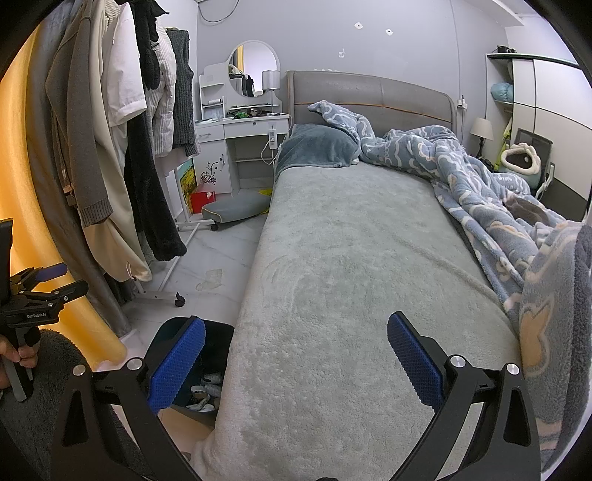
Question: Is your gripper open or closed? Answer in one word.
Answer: Open

Question: Please report the distance between the lens and pixel (147, 98). (Unit: cm)
Answer: ~63.2 cm

Question: Depth to pixel (213, 99), please. (Unit: cm)
Answer: ~151.1 cm

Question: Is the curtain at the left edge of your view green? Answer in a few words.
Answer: No, it's yellow-orange.

Question: How far is the grey floor cushion at pixel (236, 209) from where the picture was taken, in cm?
Answer: ~143.8 cm

Question: Estimate how far from the lens pixel (436, 124) is. (Unit: cm)
Answer: ~147.3 cm

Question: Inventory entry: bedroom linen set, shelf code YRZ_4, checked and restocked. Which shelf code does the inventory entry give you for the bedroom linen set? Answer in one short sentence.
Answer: The shelf code is YRZ_4.

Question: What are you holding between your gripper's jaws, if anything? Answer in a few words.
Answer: Nothing at all.

